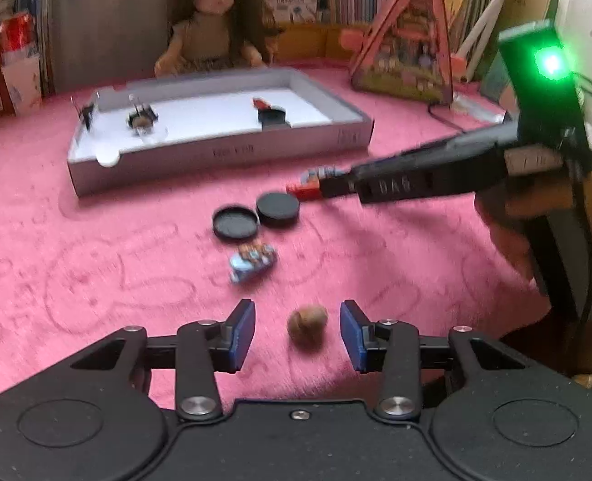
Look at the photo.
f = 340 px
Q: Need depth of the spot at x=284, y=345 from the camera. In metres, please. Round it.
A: approx. 0.18 metres
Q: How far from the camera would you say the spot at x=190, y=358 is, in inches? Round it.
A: approx. 3 inches
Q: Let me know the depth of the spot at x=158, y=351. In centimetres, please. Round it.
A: approx. 9 centimetres
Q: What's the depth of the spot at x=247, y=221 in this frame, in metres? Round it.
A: approx. 0.24 metres
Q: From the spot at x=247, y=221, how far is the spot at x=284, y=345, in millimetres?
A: approx. 101 millimetres
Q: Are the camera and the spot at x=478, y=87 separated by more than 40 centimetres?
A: yes
